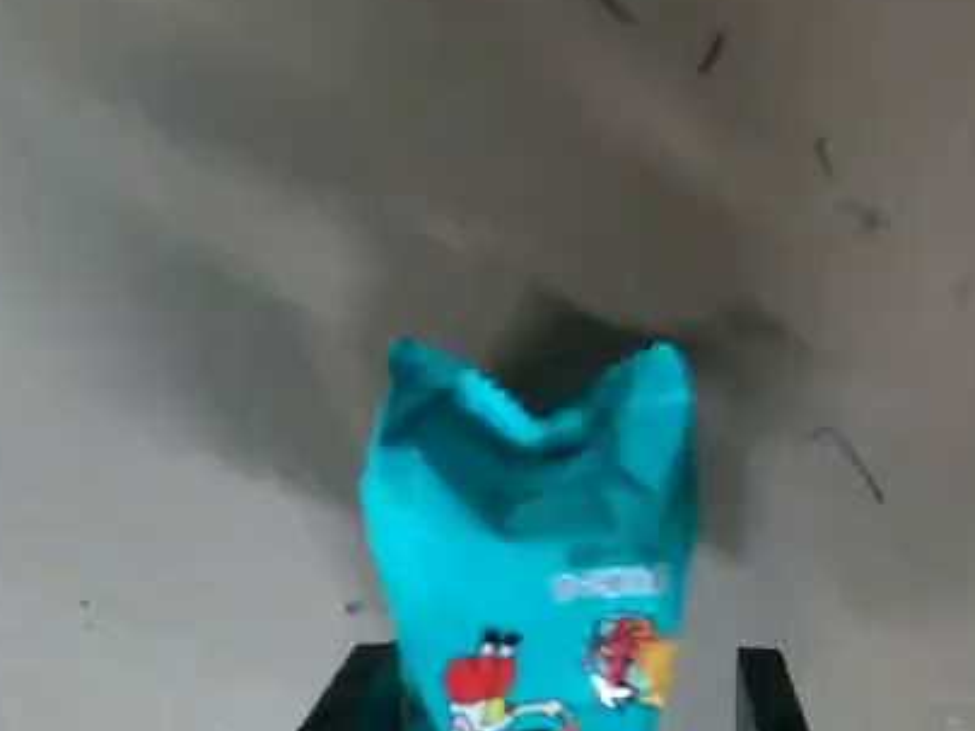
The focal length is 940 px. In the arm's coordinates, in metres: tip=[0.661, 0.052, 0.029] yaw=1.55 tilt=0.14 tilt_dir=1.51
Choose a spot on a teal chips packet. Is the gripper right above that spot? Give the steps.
Teal chips packet: at (539, 541)
Going straight down, the gripper lands at: (572, 680)
Offset right in the picture ~ -0.006 m
Offset up in the picture ~ 0.031 m
Picture right, in the arm's axes = (cos(yaw), sin(yaw)) = (cos(1.55), sin(1.55)) = (0.021, 1.000)
Picture up, in the arm's axes = (-sin(yaw), cos(yaw)) = (-1.000, 0.021)
Move = offset right * picture right + offset up * picture up = -0.006 * (0.021, 1.000) + 0.031 * (-1.000, 0.021) = (-0.031, -0.005) m
Target = tip + move = (0.661, 0.052) + (-0.031, -0.005) = (0.630, 0.047) m
Distance to move = sqrt((-0.031)**2 + (-0.005)**2) = 0.031 m
Lined up (within 0.02 m)? 0.031 >= 0.02, so no
